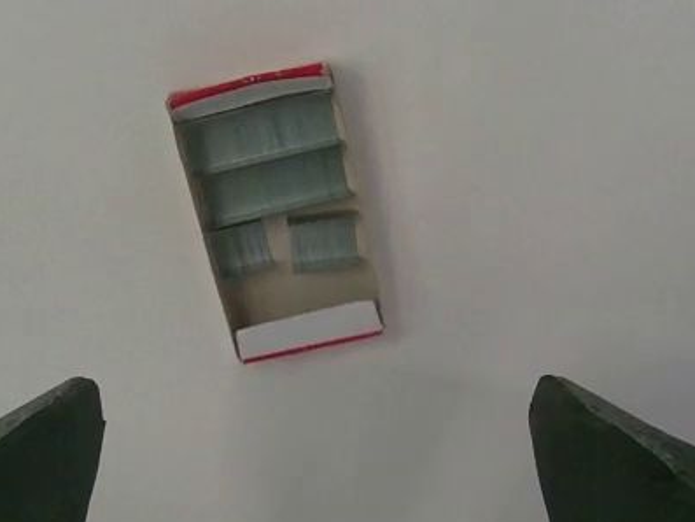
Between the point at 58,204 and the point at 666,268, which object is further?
the point at 666,268

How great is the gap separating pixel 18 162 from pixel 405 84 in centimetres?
9.3

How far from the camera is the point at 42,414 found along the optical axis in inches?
4.58

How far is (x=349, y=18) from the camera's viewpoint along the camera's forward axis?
176 millimetres

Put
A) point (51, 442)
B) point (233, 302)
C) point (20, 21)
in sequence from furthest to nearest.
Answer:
point (233, 302) → point (20, 21) → point (51, 442)

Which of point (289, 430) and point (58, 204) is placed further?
point (289, 430)

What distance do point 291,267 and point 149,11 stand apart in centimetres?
6.8

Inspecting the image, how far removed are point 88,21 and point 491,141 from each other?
0.098 m

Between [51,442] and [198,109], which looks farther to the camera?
[198,109]

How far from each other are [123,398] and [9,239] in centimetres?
5.1

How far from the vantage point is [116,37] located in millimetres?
171

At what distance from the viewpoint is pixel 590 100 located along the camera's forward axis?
0.189 m

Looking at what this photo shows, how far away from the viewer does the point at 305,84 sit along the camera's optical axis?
6.84 inches

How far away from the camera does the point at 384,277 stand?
0.196 m

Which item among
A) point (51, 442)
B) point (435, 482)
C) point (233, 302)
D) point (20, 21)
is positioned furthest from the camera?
point (435, 482)

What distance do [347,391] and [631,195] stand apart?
0.090 metres

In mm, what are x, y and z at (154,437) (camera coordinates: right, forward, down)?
(-53, 203, 48)

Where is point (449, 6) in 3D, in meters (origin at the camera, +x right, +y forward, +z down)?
(0.023, 0.178, -0.058)

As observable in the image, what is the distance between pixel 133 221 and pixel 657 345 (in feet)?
0.479

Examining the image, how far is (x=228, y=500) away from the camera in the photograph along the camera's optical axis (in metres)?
0.212

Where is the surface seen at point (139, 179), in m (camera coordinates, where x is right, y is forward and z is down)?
(-0.050, 0.181, -0.019)

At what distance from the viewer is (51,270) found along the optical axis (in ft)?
0.608

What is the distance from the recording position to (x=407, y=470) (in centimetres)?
21.5
